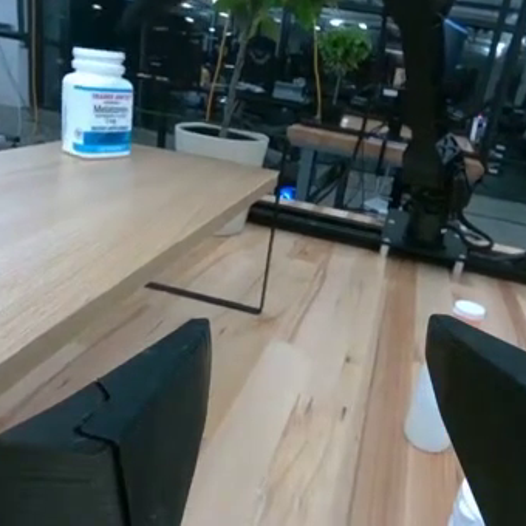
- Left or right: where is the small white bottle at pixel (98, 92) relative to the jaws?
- Left, no doubt.
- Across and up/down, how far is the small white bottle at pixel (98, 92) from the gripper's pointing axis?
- It's 14.7 centimetres to the left and 4.1 centimetres up in the gripper's frame.
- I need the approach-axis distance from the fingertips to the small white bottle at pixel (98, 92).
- 31.2 centimetres or so.
